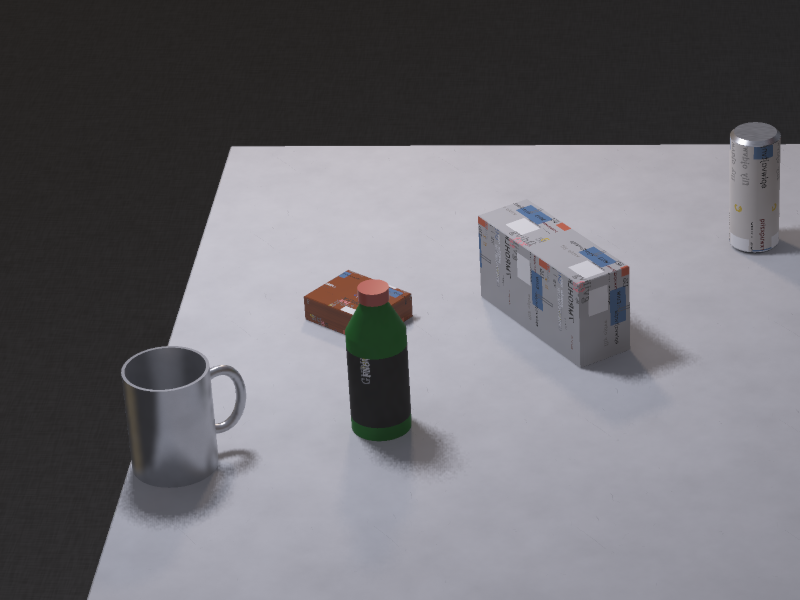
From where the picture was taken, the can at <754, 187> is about 9.7 feet away.
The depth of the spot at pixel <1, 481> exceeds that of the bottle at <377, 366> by 4.3 feet.
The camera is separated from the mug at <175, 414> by 8.6 feet.
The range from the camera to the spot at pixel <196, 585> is 8.3 feet.
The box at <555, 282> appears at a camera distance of 9.2 feet.
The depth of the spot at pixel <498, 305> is 9.6 feet.
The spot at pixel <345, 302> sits 9.5 feet from the camera.
